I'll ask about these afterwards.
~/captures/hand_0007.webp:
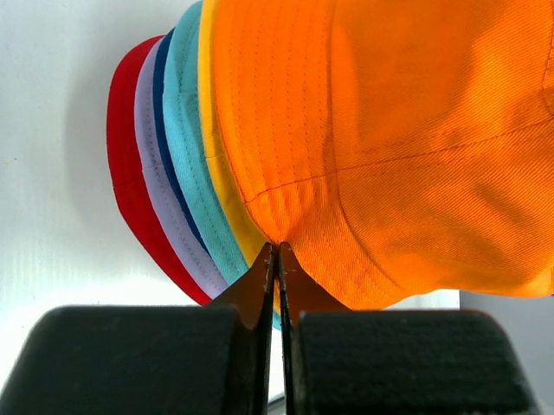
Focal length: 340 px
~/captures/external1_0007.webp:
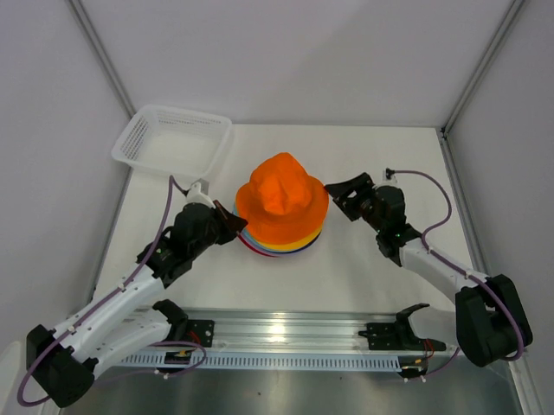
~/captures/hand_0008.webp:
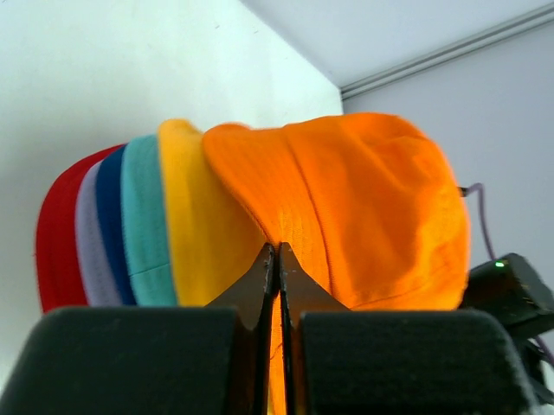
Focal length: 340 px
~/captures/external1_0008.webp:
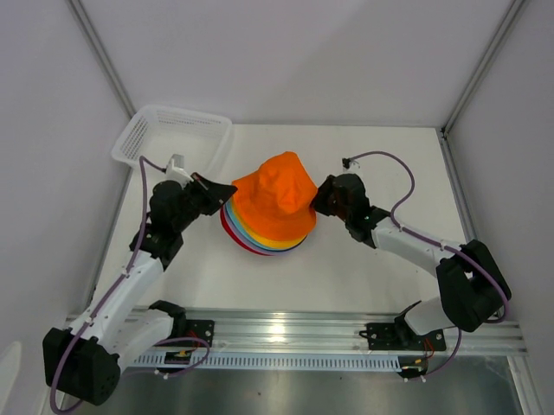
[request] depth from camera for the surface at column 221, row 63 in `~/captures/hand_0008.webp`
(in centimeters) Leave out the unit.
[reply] 49.2
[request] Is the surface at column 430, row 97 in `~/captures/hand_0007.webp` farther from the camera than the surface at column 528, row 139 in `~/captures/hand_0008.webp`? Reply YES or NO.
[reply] NO.
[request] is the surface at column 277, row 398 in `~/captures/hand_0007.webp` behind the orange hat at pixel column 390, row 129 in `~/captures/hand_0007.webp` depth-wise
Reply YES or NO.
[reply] NO.
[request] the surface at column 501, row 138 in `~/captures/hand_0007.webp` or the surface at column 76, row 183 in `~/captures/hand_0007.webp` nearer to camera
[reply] surface at column 501, row 138 in `~/captures/hand_0007.webp`
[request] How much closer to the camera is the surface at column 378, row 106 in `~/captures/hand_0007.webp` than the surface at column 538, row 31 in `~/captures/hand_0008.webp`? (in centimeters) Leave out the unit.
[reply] 59.1
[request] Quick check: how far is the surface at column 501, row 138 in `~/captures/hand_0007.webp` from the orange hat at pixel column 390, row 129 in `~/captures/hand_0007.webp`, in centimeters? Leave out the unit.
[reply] 3.9
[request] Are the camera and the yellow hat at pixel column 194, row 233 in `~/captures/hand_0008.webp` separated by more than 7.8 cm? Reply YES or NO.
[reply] YES.
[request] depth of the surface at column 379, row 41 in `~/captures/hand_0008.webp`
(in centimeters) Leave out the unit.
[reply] 75.9
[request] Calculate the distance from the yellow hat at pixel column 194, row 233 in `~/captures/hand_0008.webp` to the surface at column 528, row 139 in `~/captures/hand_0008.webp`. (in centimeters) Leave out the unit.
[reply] 81.5
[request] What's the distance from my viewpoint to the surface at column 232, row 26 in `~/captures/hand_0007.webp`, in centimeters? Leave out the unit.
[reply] 13.9
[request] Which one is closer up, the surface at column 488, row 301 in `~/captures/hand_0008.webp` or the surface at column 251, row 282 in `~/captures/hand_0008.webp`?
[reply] surface at column 251, row 282 in `~/captures/hand_0008.webp`
